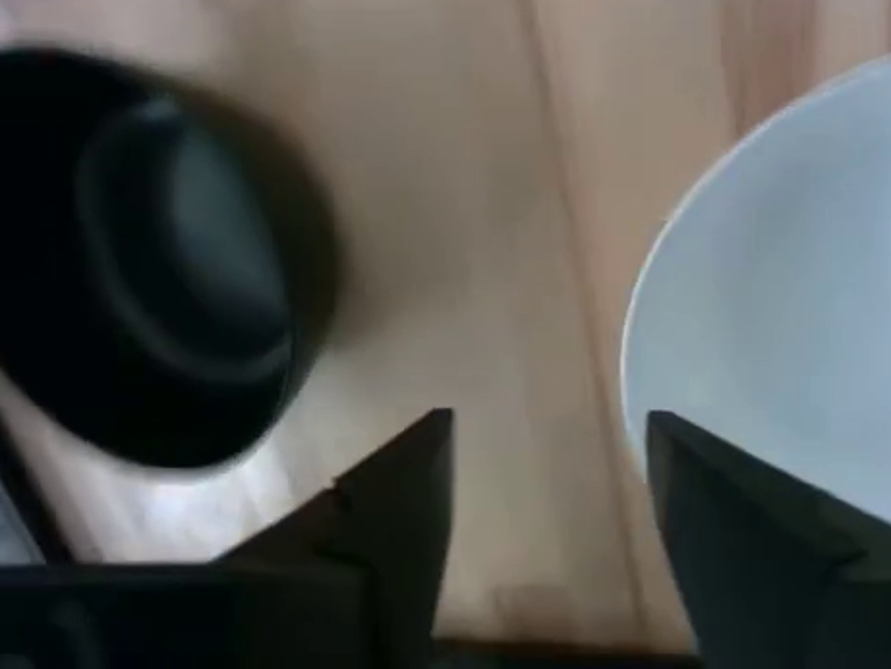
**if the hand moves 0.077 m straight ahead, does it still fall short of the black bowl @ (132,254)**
yes

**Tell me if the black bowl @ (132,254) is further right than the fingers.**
no

